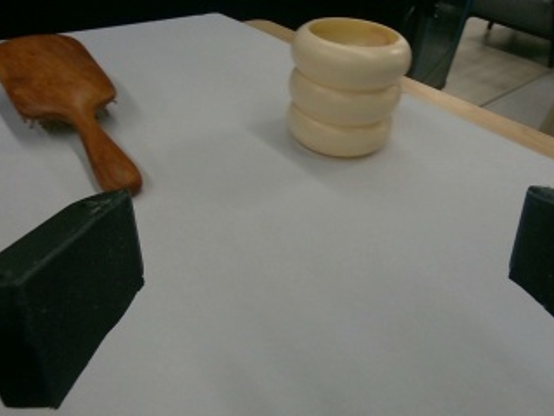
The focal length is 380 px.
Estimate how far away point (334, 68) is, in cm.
29.3
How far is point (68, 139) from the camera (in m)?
0.337
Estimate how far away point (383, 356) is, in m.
0.206
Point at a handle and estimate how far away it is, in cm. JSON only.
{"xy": [116, 174], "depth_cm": 28.0}
